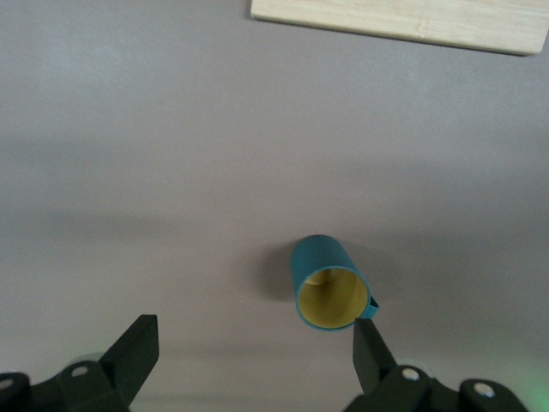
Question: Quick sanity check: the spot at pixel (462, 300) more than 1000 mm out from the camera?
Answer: no

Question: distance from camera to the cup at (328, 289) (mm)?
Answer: ~440 mm

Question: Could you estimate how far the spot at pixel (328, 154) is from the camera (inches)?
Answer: ~16.1 in

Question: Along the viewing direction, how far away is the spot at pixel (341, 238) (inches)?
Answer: ~17.5 in

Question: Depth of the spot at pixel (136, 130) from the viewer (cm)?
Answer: ~38.6 cm

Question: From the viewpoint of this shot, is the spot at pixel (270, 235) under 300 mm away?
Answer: no

